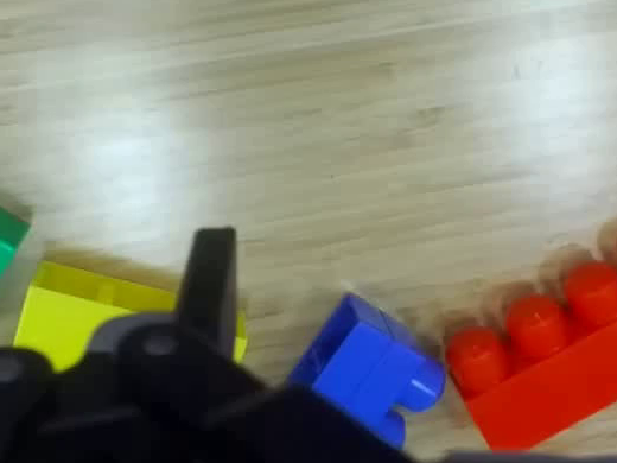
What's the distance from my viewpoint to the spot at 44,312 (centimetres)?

Approx. 37.0 cm

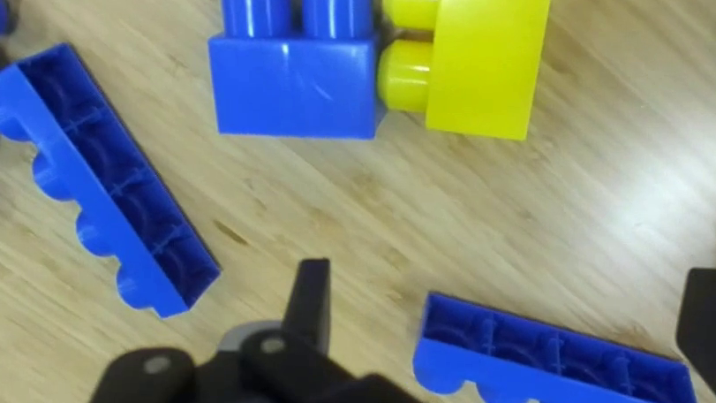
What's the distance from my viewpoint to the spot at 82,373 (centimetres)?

Approx. 38.3 cm

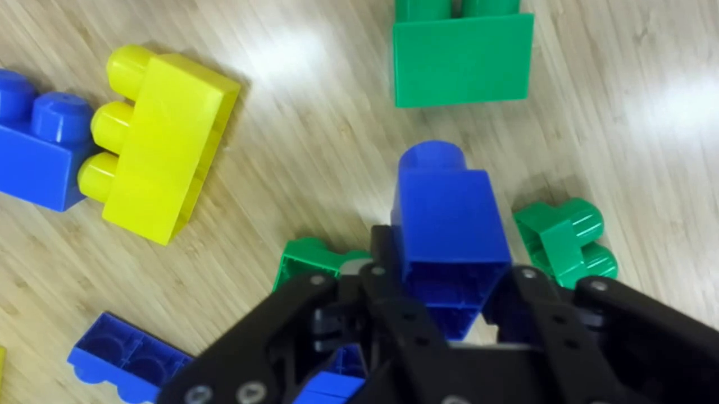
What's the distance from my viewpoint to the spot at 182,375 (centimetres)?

Approx. 8.3 cm

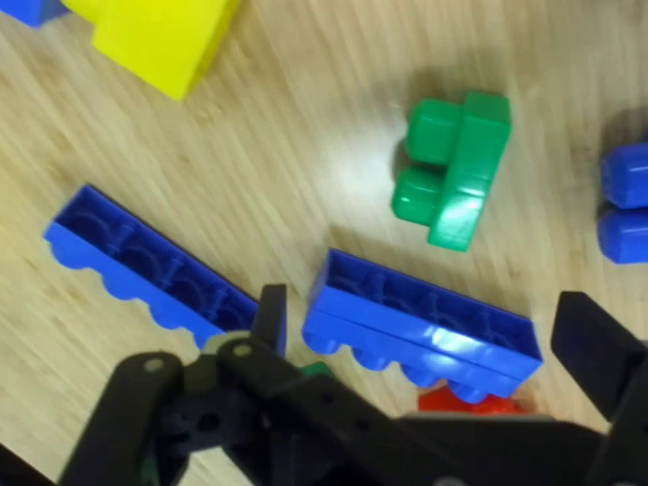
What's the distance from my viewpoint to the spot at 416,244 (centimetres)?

Approx. 27.0 cm

